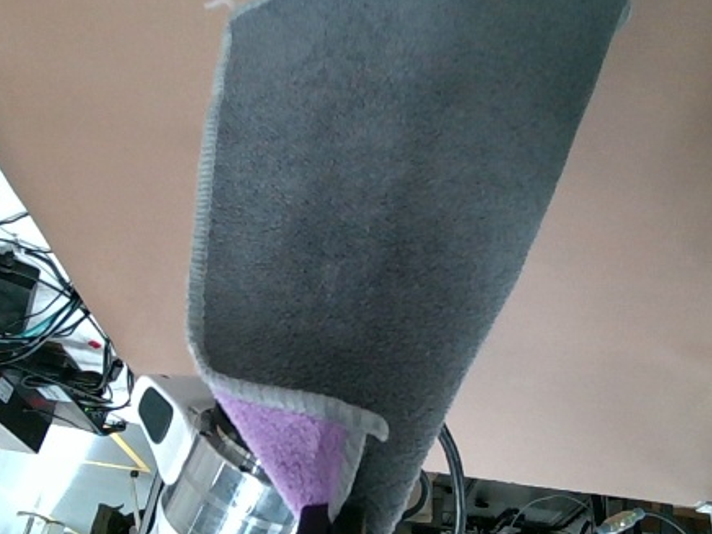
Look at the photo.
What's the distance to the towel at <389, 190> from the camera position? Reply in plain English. That's 0.201 m.
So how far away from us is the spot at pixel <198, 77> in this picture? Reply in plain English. The spot at pixel <198, 77> sits about 0.547 m away.
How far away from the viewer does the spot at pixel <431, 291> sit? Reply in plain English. I'd say 0.187 m.
